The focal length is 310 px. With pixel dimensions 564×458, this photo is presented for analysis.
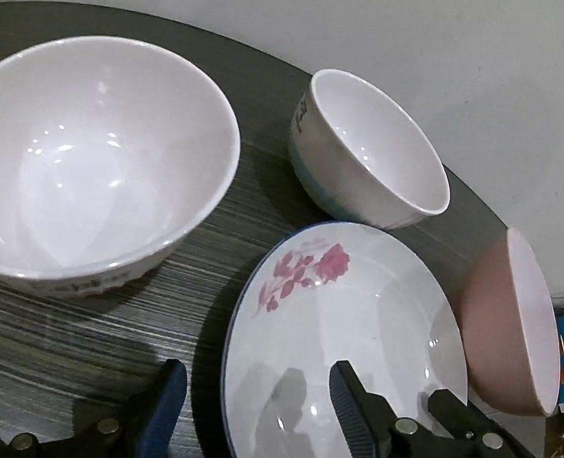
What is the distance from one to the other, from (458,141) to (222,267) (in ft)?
1.01

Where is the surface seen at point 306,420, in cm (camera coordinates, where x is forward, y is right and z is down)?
(12.1, 1.3, 8.6)

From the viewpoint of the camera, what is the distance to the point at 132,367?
100mm

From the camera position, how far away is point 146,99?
0.14m

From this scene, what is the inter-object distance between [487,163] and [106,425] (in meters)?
0.42

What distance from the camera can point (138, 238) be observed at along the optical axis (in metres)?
0.12

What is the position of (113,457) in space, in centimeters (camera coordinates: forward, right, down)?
(5.3, -4.2, 5.5)

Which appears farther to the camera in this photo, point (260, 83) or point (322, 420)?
point (260, 83)

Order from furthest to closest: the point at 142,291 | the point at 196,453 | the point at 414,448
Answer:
the point at 142,291 → the point at 196,453 → the point at 414,448

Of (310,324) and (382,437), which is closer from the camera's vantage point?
(382,437)

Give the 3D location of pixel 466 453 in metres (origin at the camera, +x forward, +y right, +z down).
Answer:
(0.057, 0.054, 0.058)

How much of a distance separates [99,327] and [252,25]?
0.877ft

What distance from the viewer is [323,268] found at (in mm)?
158

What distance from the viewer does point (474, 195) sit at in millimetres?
383

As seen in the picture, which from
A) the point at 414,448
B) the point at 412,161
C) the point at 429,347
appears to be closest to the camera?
the point at 414,448

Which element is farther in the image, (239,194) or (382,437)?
(239,194)

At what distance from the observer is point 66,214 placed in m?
0.12

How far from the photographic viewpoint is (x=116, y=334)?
10.4 centimetres

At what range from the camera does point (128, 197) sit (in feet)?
0.44

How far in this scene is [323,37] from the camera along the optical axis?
239mm

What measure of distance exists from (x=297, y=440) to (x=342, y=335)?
6.1 centimetres

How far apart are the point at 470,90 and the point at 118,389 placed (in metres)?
0.36

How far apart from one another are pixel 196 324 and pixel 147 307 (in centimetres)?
2.2
